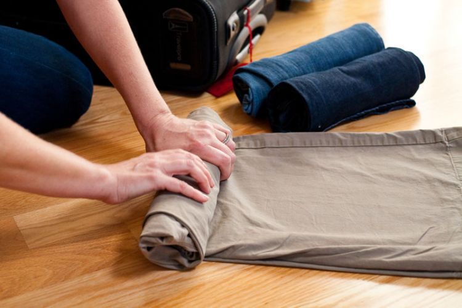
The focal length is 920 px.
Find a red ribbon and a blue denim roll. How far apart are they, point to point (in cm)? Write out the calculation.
Red ribbon: pixel (249, 32), depth ~ 197.6 cm
Blue denim roll: pixel (346, 92), depth ~ 167.9 cm
Gap in the image plane ~ 22.6 cm
Depth gap = 197.6 - 167.9 = 29.7 cm
Straight-line distance = sqrt(gap in the image plane**2 + depth gap**2) = sqrt(22.6**2 + 29.7**2) = 37.3 cm
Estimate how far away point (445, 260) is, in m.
1.346
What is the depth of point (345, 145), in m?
1.597
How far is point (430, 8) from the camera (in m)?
2.328
